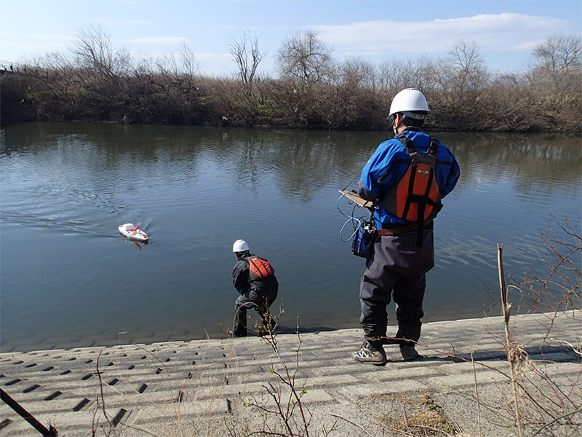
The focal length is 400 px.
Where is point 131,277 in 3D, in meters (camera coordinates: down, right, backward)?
(1.20, -3.24, -8.10)

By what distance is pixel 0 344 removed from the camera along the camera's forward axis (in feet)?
19.6

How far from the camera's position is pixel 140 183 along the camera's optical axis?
1562 cm

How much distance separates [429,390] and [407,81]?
46.0 meters

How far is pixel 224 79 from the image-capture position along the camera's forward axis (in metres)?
44.8

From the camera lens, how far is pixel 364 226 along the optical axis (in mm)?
3514

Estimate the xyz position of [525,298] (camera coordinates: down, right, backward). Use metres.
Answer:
(1.54, 4.53, -7.71)

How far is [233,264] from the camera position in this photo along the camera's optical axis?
8695 mm

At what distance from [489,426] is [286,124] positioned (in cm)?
3851

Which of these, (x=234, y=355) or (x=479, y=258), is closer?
(x=234, y=355)

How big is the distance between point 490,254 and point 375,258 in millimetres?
7536

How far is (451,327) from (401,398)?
3.12 m

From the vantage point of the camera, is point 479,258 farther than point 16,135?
No

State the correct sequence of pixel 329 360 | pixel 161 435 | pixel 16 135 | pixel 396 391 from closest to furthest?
1. pixel 161 435
2. pixel 396 391
3. pixel 329 360
4. pixel 16 135

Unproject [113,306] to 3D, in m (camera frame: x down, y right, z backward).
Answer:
(1.55, -3.13, -7.06)

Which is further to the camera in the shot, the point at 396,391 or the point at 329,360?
the point at 329,360

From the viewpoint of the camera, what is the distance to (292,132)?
120ft

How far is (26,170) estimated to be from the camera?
54.1 feet

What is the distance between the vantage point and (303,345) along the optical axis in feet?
15.2

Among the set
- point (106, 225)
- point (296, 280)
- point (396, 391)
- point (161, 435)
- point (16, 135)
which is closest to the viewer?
point (161, 435)

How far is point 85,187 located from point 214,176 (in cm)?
511

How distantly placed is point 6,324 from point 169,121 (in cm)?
3513

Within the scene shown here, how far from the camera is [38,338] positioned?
20.2 feet
